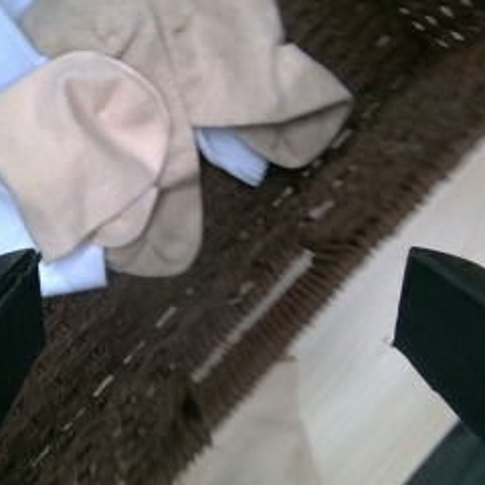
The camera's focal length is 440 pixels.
| the beige fabric sock at column 69, row 134 distance from lens | 200 millimeters |
| required jaw opening for the beige fabric sock at column 69, row 134 | 84 millimeters |
